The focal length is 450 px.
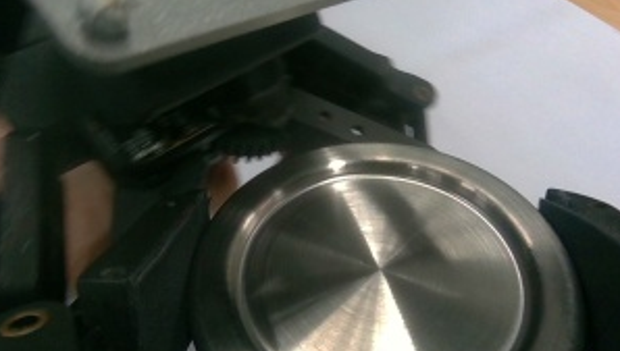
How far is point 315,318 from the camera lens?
72 mm

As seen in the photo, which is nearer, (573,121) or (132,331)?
(132,331)

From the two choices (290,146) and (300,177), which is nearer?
(300,177)

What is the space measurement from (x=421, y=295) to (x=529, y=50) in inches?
15.50

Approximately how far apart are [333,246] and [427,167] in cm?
2.5

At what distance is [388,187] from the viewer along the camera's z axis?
86 mm

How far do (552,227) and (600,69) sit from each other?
1.195 feet

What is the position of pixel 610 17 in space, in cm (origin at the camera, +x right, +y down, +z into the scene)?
(31.1, -16.4, 45.3)

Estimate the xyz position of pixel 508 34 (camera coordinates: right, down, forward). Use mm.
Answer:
(187, -133, 418)

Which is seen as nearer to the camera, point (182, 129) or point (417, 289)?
point (417, 289)

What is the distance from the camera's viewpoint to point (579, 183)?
299mm

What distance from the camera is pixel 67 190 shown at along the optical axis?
0.110m

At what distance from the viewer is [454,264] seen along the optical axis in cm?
7.6

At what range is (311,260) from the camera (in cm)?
7.8

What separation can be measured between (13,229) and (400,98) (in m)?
0.100

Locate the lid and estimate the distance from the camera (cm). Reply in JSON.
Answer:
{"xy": [381, 283], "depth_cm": 7.5}

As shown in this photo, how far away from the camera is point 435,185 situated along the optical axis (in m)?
0.087

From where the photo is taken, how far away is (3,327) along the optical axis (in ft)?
0.203
